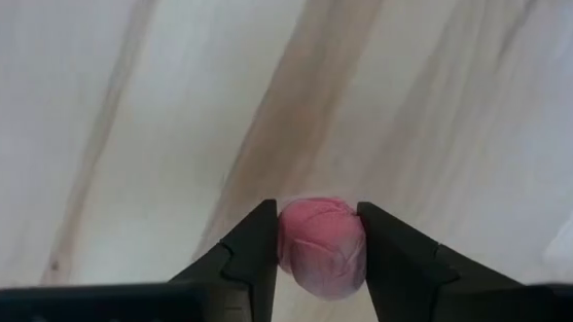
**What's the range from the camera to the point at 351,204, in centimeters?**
12.7 cm

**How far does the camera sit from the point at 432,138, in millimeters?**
123 mm

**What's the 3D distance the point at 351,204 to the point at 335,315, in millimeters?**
51 mm

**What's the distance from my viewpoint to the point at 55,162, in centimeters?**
11.2 cm

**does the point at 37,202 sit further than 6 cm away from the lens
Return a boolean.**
True

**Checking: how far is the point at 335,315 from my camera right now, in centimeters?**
14.1 cm

